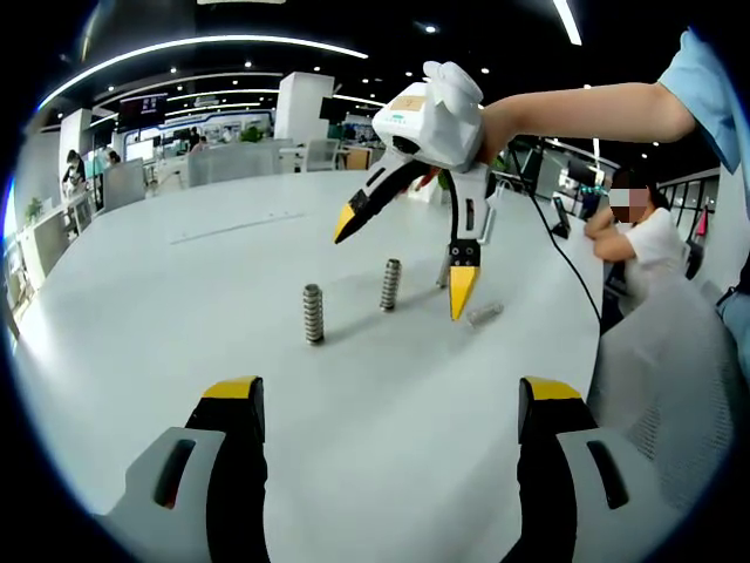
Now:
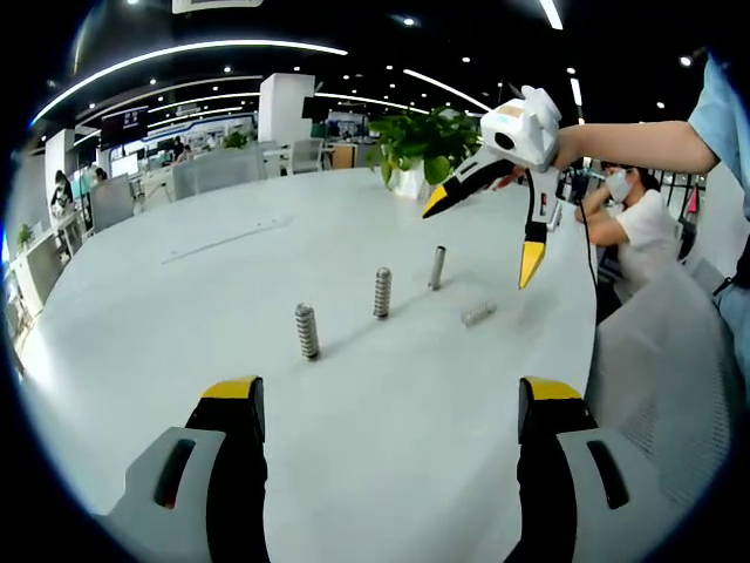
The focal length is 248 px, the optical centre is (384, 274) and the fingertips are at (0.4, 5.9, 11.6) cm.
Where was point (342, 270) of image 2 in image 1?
[351, 262]
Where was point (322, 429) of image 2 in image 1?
[322, 415]
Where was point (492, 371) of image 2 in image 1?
[495, 371]
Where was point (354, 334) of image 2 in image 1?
[360, 324]
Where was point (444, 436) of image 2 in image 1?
[444, 431]
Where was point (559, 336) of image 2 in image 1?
[562, 340]
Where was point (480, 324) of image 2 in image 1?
[486, 323]
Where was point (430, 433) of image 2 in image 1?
[430, 427]
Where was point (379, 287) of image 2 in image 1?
[388, 278]
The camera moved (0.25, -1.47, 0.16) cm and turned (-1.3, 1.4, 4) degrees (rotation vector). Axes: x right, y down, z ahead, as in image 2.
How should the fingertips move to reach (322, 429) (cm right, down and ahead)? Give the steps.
Match in image 1: (322, 415)
Lens distortion: too large to triangulate
Depth by eye ≈ 15.1 cm
Right of the camera ≈ -4.5 cm
Down from the camera ≈ 11.3 cm
Offset = (right, down, depth) - fingertips = (-4.5, 11.3, 15.1) - (0.4, 5.9, 11.6) = (-4.9, 5.4, 3.5) cm
Would the fingertips close on that exact spot? no
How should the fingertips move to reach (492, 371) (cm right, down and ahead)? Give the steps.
Match in image 1: (495, 371)
Lens distortion: too large to triangulate
Depth by eye ≈ 20.5 cm
Right of the camera ≈ 10.2 cm
Down from the camera ≈ 9.1 cm
Offset = (right, down, depth) - fingertips = (10.2, 9.1, 20.5) - (0.4, 5.9, 11.6) = (9.8, 3.2, 8.9) cm
Would the fingertips close on that exact spot? no
